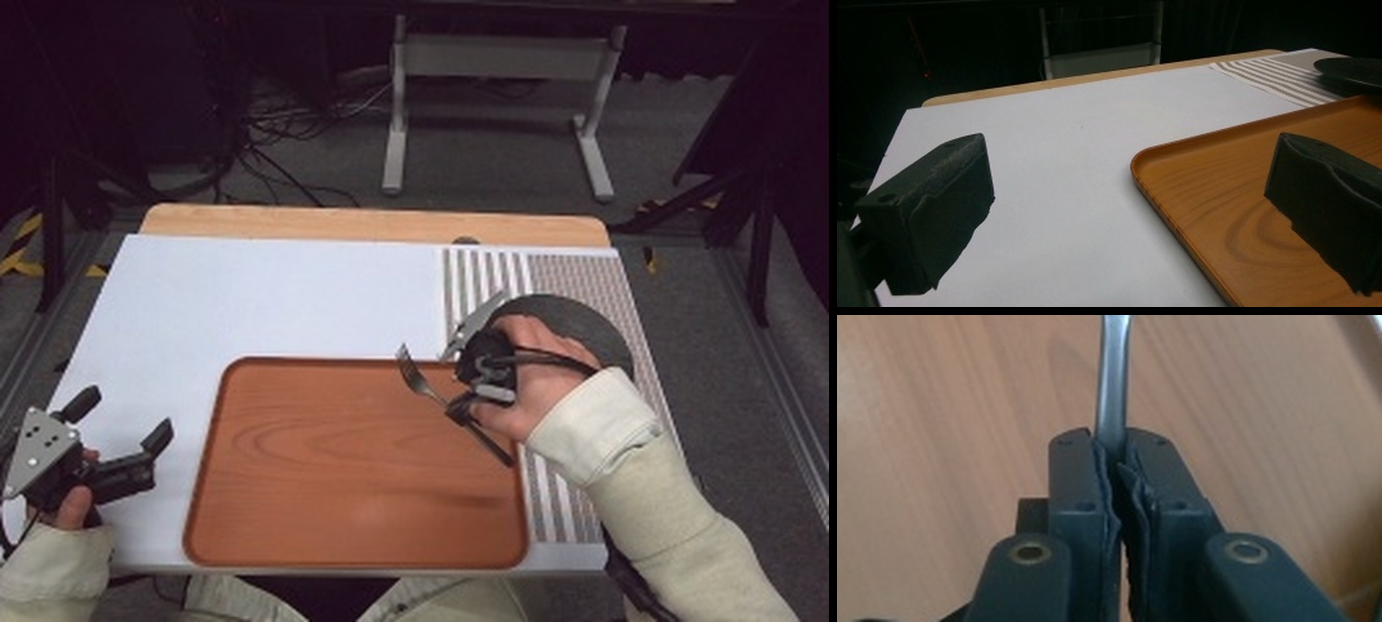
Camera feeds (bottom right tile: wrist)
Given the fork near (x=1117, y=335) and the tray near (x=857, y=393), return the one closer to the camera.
The fork.
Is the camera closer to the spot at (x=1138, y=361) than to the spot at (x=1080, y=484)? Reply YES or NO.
NO.
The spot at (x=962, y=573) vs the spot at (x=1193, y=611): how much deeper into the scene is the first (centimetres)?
12.3 cm.
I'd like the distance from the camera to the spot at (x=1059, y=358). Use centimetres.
21.1 cm.
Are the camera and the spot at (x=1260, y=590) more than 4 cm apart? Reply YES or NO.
YES.
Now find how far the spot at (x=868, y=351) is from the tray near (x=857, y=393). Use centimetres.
1.9 cm.
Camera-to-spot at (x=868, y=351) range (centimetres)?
20.6 cm.
